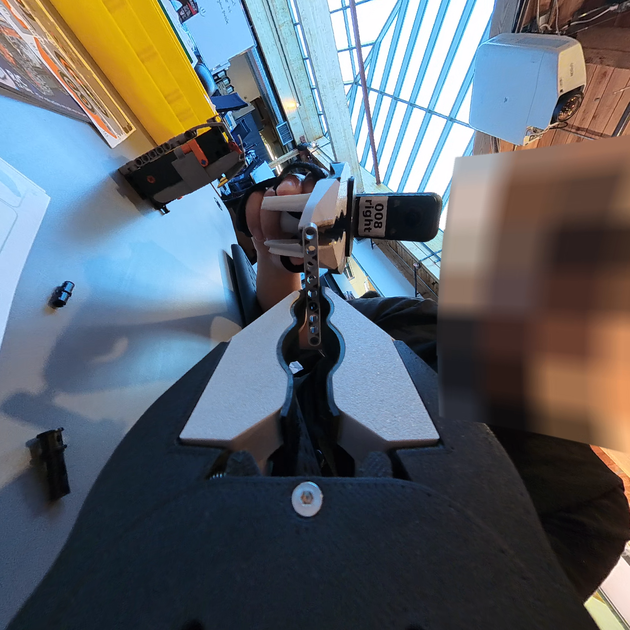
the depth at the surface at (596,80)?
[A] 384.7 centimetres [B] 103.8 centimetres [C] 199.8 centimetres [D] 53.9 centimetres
C
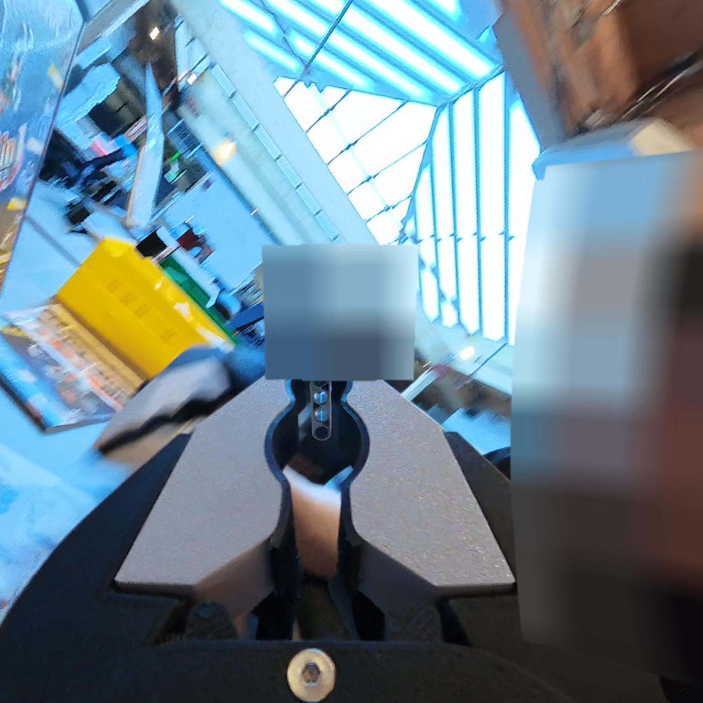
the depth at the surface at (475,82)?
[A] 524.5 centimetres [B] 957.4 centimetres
A
